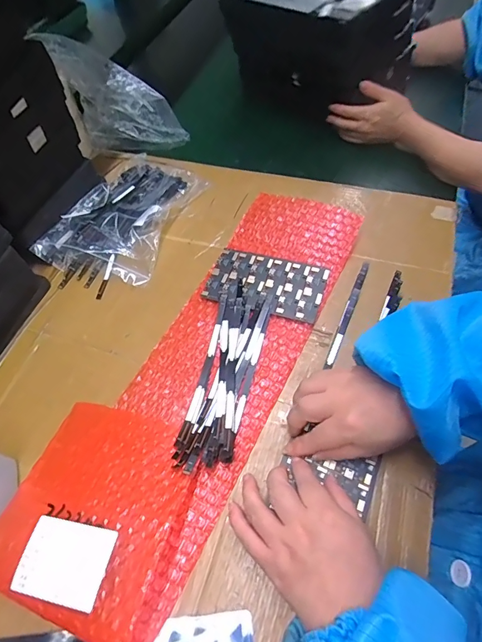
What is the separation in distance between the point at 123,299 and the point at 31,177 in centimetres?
18.1

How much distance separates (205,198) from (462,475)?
45.3 centimetres

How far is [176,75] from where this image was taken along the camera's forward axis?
151.0 centimetres

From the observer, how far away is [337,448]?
32.3 cm

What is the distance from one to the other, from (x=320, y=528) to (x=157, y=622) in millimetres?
144

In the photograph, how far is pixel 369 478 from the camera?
0.33 m

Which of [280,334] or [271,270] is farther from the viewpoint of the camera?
[271,270]

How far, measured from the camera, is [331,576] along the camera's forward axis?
0.832ft

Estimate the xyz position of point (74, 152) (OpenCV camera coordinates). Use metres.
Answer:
(-0.223, -0.226, 0.517)

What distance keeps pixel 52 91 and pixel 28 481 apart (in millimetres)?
425

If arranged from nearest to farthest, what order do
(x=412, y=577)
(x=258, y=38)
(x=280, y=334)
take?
(x=412, y=577), (x=280, y=334), (x=258, y=38)

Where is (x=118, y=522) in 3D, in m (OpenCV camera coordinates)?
(-0.095, 0.157, 0.301)

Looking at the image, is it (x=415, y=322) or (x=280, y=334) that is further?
(x=280, y=334)

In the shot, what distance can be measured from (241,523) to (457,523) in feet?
0.65

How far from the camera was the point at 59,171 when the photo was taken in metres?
0.49

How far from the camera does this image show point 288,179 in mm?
553

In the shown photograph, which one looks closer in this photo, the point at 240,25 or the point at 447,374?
the point at 447,374

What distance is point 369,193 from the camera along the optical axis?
0.52 m

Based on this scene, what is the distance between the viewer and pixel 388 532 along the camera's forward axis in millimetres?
308

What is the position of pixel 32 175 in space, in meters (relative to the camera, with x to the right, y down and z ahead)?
(-0.247, -0.172, 0.457)

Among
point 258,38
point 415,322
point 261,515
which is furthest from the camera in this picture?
point 258,38

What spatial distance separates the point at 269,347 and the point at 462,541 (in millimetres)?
240

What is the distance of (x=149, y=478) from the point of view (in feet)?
1.06
